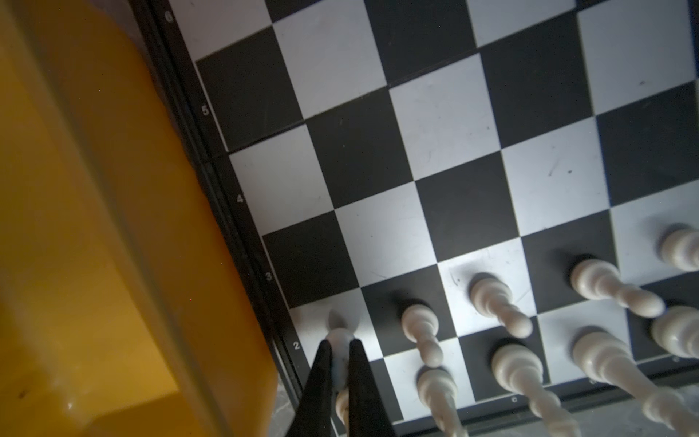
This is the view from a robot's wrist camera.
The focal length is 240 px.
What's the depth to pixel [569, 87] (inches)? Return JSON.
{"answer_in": 3.7}
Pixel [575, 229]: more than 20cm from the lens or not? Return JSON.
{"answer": false}
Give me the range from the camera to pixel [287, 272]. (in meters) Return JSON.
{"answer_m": 0.113}
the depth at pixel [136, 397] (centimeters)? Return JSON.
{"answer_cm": 15.1}
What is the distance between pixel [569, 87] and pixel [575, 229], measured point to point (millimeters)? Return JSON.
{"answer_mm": 53}
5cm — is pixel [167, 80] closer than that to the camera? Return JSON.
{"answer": false}
